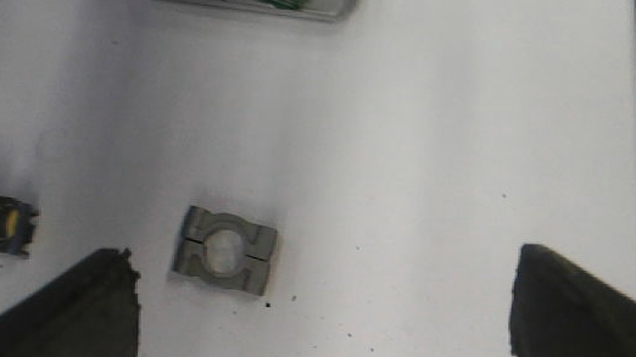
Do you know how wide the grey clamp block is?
For the grey clamp block, the width is 5 cm.
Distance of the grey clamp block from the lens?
The grey clamp block has a depth from the camera of 34 cm.
